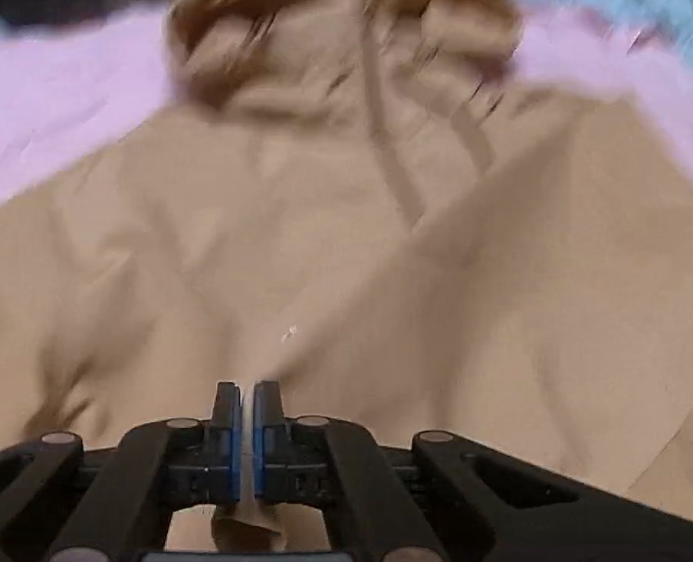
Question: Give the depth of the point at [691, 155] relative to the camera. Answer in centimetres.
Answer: 44.0

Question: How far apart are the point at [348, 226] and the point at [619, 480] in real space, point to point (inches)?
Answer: 8.4

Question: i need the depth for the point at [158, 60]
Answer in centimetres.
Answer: 40.4

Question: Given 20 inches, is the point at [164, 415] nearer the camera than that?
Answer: yes

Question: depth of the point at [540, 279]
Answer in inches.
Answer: 13.2

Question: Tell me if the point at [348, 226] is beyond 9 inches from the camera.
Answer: yes

